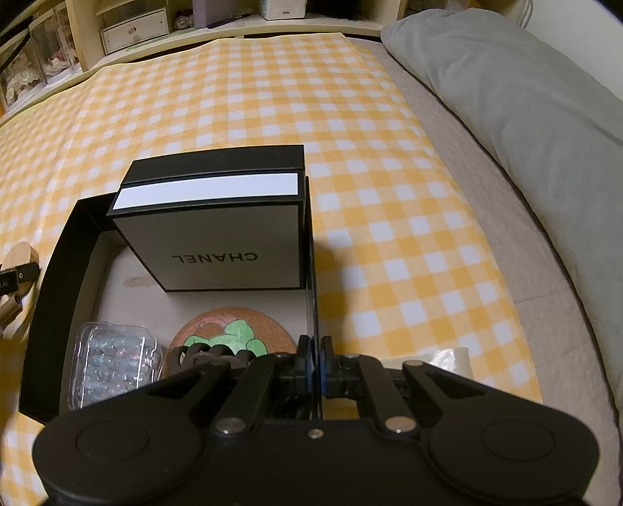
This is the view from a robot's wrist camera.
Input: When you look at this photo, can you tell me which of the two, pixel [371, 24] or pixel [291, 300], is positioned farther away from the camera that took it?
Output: pixel [371, 24]
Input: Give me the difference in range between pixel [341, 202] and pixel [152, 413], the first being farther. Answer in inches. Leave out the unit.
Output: 8.3
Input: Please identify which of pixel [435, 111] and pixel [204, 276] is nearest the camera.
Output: pixel [204, 276]
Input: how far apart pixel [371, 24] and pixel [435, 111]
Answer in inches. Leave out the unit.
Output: 14.7
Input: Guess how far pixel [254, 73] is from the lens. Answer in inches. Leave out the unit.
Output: 14.4
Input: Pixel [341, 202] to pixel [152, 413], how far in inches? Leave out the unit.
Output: 9.5
